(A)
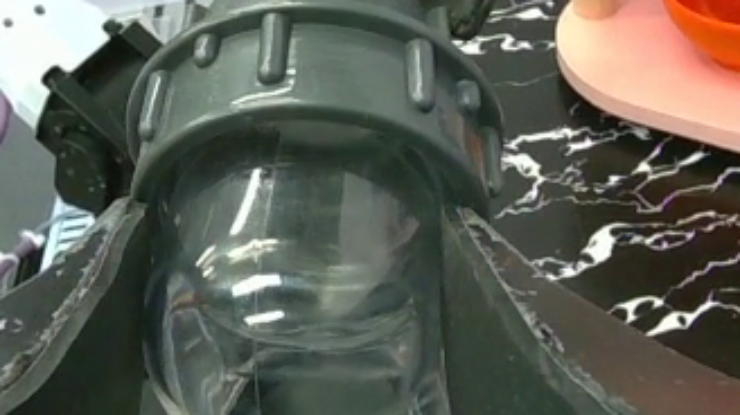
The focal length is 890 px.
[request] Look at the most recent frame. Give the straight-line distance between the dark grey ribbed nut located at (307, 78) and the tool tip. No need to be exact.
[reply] The gap between the jaw tips and the dark grey ribbed nut located at (307, 78) is about 0.03 meters.
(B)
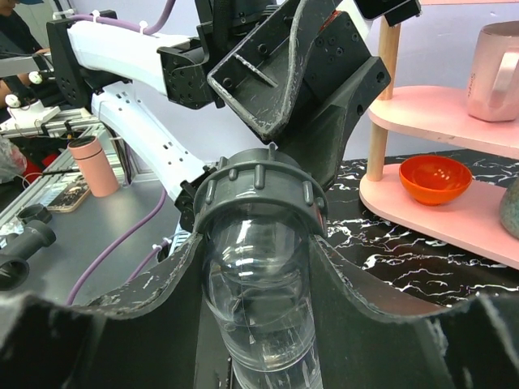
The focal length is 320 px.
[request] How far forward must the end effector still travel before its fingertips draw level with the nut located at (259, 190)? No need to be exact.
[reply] Along the tool axis, the nut located at (259, 190) sits beyond the tool tip by 0.01 meters.
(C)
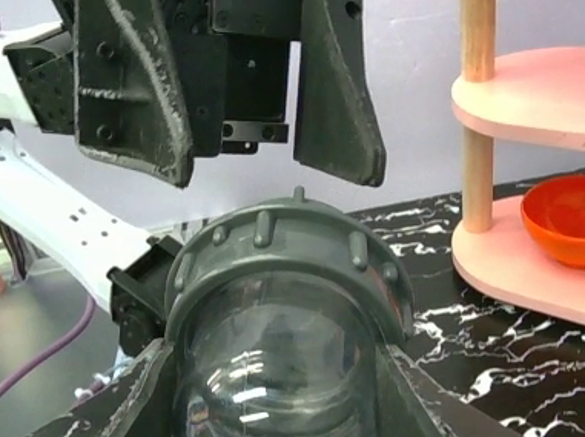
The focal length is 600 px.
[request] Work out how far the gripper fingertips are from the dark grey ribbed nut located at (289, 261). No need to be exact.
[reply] The straight-line distance between the gripper tips and the dark grey ribbed nut located at (289, 261) is 0.03 meters.
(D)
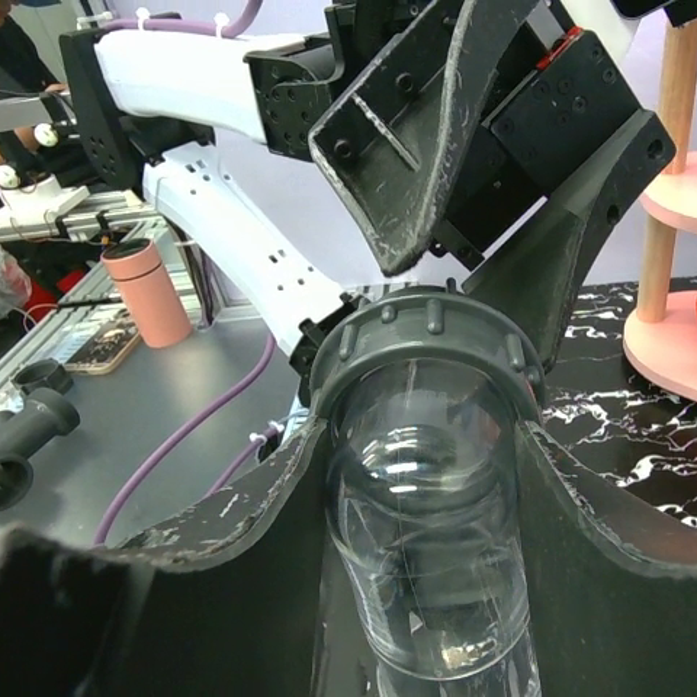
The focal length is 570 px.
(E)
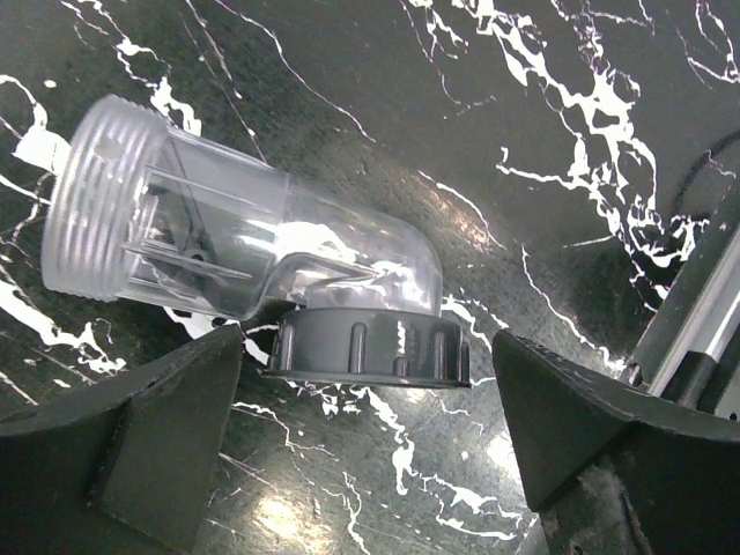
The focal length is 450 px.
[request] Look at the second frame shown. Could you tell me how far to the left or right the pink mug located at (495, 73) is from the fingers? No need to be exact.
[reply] Relative to the jaws, the side-to-side position of the pink mug located at (495, 73) is 0.28 meters right.
